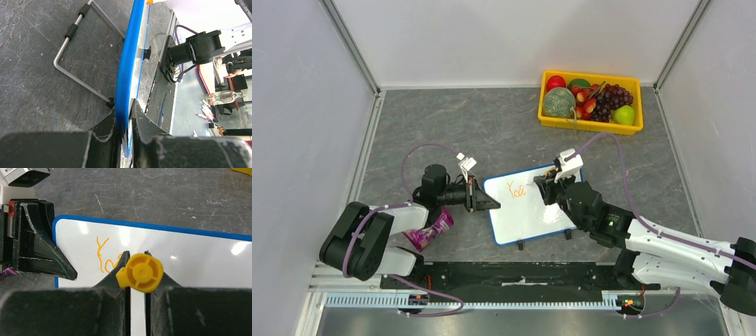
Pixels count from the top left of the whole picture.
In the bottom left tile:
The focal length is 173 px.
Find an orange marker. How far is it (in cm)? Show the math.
Location: (140, 271)
Endpoints: (136, 290), (144, 253)
Span in pixels = √((144 - 136)² + (290 - 253)²) = 38 px
Real span ≈ 1.7 cm
Depth = focal length × real span / span in pixels = 173 × 1.7 / 38 = 7.7 cm
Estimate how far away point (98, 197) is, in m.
0.443
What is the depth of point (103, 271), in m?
0.244
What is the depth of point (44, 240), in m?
0.240
